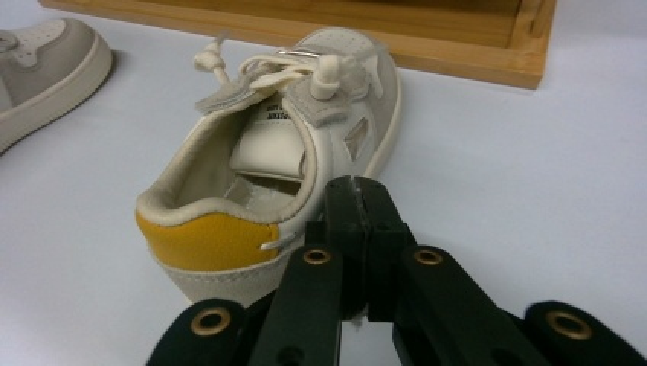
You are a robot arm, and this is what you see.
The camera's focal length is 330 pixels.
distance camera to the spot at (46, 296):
6 in
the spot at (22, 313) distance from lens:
6 in
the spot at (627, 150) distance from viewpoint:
6 in
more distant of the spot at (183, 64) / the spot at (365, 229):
the spot at (183, 64)
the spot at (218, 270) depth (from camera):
3 in
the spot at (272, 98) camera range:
5 in
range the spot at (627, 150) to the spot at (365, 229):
6 in
